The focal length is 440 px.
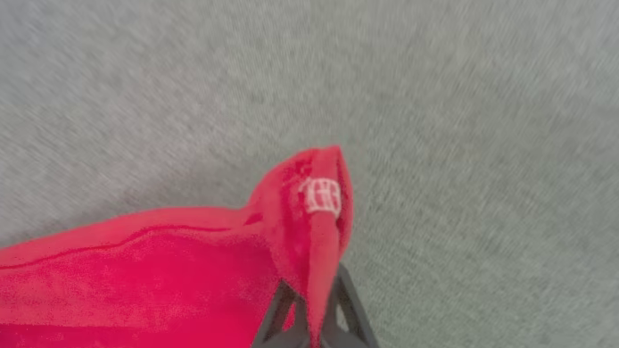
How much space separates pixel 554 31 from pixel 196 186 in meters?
0.143

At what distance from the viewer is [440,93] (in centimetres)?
16.3

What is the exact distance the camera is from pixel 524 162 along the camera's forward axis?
159 millimetres

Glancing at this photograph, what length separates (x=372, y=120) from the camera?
0.529 ft

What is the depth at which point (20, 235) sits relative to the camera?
0.160m

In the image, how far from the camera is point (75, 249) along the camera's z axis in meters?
0.149

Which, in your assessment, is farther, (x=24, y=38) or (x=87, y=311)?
(x=24, y=38)

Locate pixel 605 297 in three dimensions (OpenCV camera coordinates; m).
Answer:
(0.107, 0.044, 0.152)

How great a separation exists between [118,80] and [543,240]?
0.164m

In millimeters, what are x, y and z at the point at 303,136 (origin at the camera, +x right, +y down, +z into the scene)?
(-2, -13, 161)

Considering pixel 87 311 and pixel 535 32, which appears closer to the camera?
pixel 87 311

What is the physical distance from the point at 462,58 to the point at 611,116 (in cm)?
5.9

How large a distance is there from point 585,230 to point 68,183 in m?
0.189

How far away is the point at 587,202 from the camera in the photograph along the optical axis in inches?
6.17

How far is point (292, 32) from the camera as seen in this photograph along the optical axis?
16.7 centimetres

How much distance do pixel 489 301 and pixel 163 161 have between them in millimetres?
127

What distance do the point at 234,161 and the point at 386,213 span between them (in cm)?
5.8

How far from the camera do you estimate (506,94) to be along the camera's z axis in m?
0.163

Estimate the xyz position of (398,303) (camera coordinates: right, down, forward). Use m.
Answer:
(0.032, 0.046, 0.152)

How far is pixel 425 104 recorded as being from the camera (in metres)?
0.162
